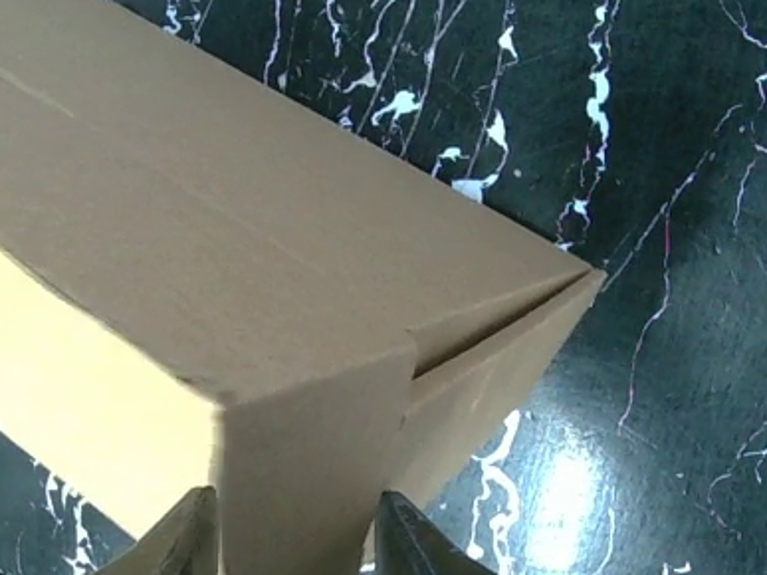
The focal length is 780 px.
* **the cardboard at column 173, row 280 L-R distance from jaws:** 2.5 centimetres to the left
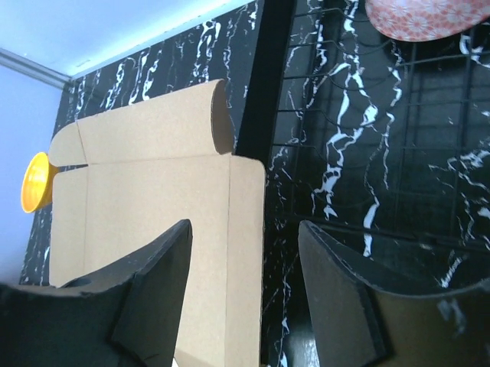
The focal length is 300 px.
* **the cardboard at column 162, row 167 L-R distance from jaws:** 8.3 centimetres to the left
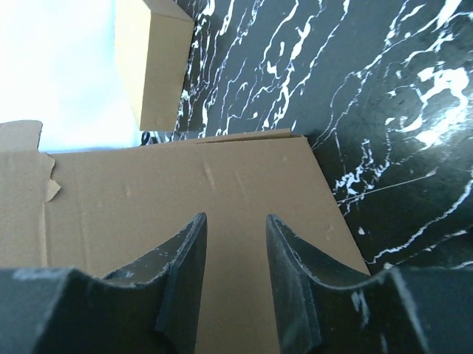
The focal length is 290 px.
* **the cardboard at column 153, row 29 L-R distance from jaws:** 11.0 centimetres to the left
